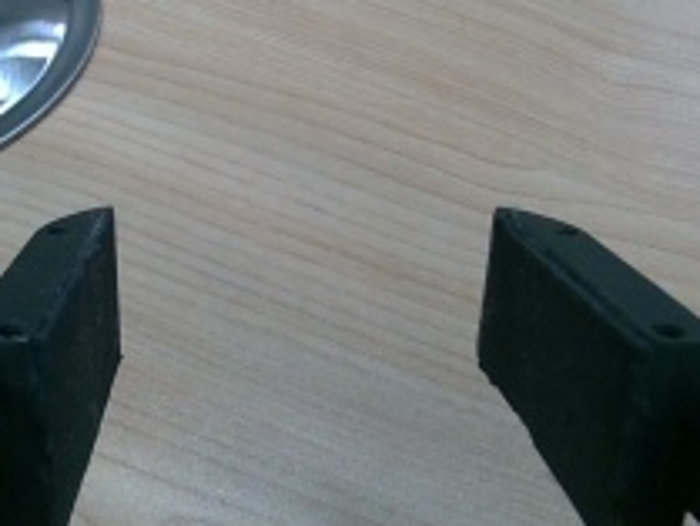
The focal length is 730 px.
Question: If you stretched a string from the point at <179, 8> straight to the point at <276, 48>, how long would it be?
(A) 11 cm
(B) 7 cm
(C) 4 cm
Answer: C

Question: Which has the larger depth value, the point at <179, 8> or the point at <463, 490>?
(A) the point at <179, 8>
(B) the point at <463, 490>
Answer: A

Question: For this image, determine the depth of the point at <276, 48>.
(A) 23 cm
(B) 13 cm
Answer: A

